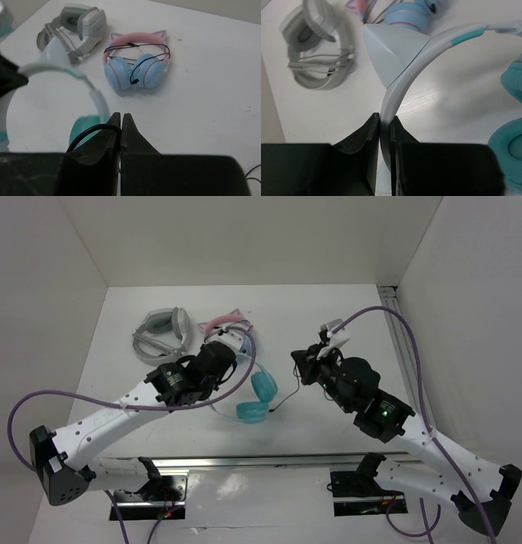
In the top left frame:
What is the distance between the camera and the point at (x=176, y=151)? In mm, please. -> 431 mm.
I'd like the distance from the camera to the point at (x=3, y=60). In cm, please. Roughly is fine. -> 26 cm.
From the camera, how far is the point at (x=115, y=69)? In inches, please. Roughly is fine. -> 19 in.
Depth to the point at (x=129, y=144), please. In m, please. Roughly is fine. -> 0.09 m.
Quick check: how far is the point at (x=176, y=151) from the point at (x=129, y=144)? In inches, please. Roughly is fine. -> 15 in.
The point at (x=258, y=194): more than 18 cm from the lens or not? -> Yes.
